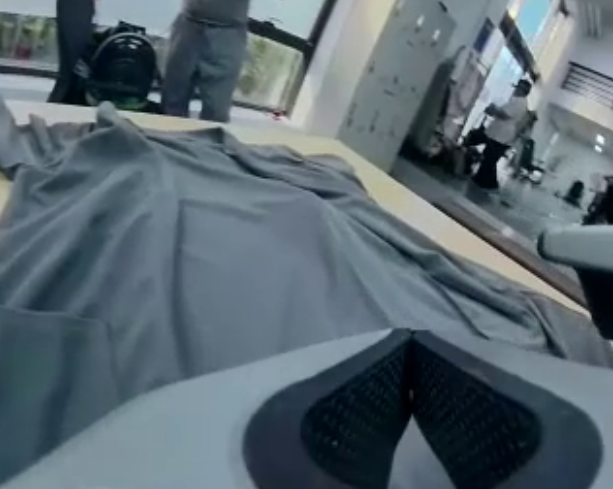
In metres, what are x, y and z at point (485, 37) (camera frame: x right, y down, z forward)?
(2.185, -2.691, 2.678)

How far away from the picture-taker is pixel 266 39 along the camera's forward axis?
6.985 ft

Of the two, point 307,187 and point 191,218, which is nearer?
point 191,218

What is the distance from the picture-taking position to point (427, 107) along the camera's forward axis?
2.773 meters

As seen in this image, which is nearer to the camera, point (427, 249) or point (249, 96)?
point (427, 249)

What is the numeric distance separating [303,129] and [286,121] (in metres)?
0.169

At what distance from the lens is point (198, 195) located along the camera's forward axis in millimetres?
422

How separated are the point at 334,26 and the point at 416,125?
145.6 cm

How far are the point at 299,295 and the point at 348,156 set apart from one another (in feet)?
2.133

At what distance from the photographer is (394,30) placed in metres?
1.693

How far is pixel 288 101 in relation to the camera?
8.352ft

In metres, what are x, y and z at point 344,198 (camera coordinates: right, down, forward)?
(0.061, -0.076, 0.485)

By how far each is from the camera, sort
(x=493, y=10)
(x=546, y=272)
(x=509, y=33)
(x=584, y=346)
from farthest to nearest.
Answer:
(x=509, y=33), (x=493, y=10), (x=546, y=272), (x=584, y=346)

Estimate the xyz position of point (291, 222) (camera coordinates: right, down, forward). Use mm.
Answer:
(-21, -31, 421)

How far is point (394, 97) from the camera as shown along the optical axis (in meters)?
2.156

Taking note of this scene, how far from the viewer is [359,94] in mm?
1965

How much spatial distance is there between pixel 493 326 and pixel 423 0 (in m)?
2.379

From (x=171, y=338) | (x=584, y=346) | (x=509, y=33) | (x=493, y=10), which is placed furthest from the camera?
(x=509, y=33)

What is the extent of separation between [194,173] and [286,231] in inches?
7.13

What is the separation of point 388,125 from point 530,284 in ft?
7.119

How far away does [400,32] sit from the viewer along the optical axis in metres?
1.724

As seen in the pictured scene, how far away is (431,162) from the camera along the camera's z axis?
325.2 cm
